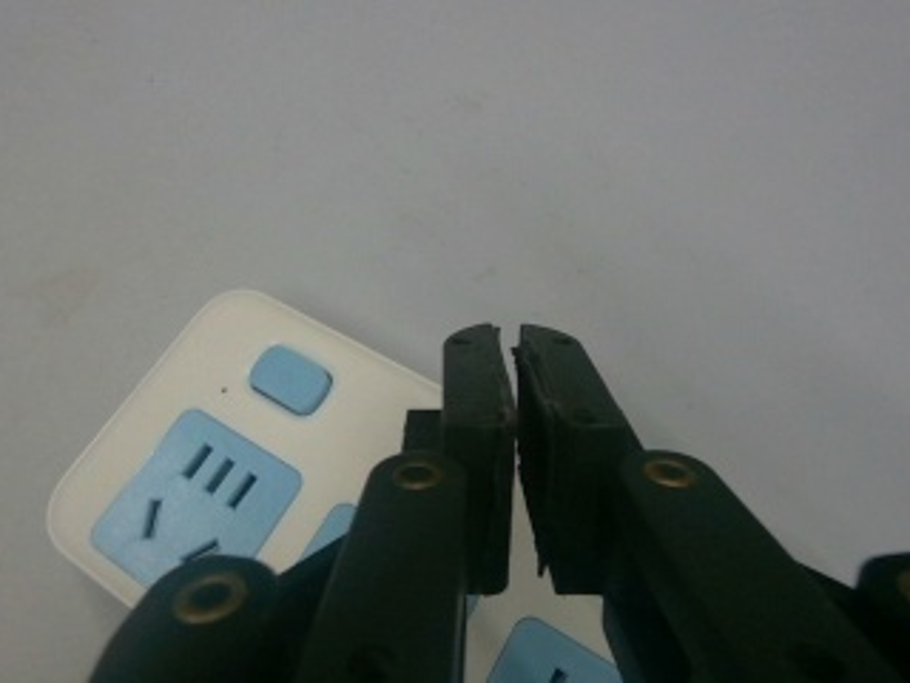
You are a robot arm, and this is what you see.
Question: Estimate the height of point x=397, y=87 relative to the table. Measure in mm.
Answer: 0 millimeters.

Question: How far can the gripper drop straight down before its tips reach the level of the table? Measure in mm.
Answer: 50 millimeters.

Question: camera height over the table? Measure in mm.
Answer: 154 millimeters.

